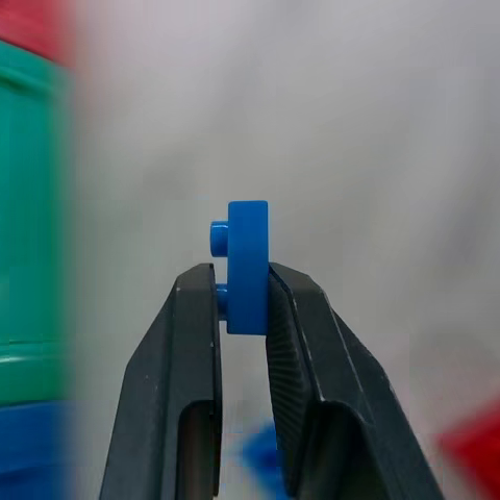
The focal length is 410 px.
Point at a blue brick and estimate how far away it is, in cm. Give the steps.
Location: (246, 266)
Opposite edges: (239, 201), (241, 334)
Size in pixels = sqrt((241 - 239)**2 + (334 - 201)**2) = 133 px
Actual size ~ 2.9 cm
Distance from the camera = focal length * actual size / size in pixels = 410 * 2.9 / 133 = 8.9 cm
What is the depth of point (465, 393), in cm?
11.9
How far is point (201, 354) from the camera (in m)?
0.065
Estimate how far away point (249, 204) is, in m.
0.090
